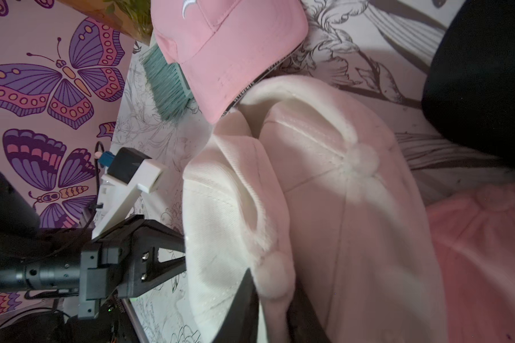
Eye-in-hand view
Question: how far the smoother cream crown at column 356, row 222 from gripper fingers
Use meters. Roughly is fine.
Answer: 0.05

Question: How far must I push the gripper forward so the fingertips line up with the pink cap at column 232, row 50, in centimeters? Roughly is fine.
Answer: 15

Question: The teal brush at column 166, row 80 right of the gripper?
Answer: no

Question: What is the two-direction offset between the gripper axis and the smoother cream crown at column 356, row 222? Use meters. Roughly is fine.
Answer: right 0.04, up 0.03

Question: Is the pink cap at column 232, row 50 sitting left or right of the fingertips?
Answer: left

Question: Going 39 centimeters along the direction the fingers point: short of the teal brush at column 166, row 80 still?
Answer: no

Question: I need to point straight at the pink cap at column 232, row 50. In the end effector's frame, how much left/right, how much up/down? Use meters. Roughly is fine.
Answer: left 0.04, up 0.10

